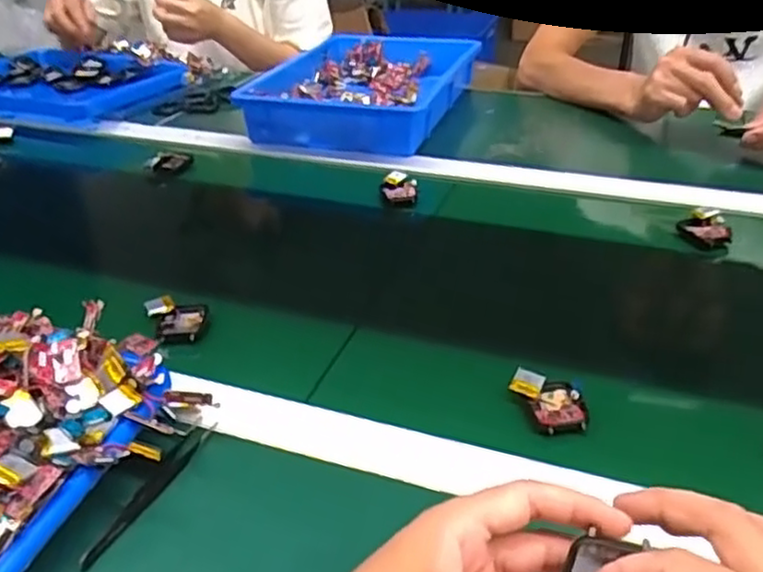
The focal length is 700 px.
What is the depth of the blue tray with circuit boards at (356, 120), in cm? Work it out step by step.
Edge pixels: (232, 92), (456, 100)
Real span: about 31.8 cm
Span in the image = sqrt((456 - 232)^2 + (100 - 92)^2) = 224 px
Distance from the camera = focal length * real span / span in the image = 700 * 31.8 / 224 = 99.4 cm
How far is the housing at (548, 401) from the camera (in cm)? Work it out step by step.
Edge pixels: (508, 389), (588, 416)
Real span: about 5.6 cm
Span in the image = sqrt((588 - 508)^2 + (416 - 389)^2) = 84 px
Distance from the camera = focal length * real span / span in the image = 700 * 5.6 / 84 = 46.7 cm
